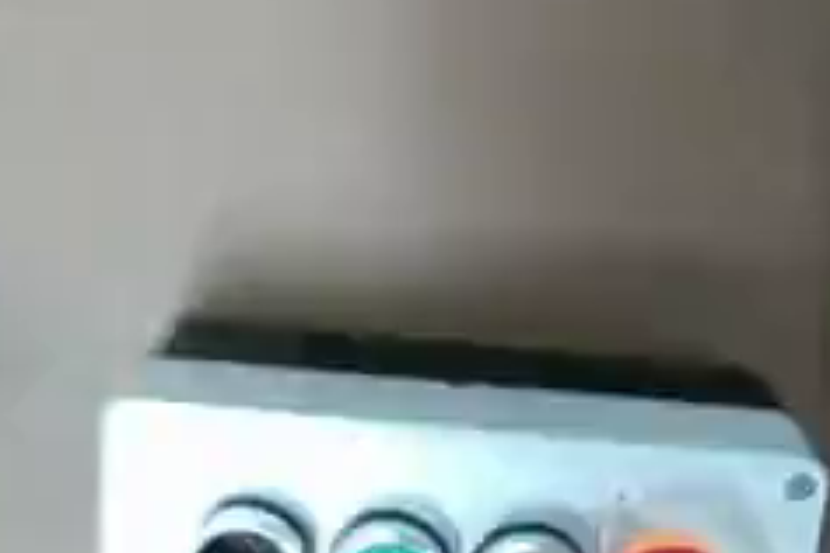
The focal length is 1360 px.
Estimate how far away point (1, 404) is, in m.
0.383
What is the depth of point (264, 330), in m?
0.377
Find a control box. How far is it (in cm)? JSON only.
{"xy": [618, 509], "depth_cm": 32.0}
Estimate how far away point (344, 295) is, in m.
0.377
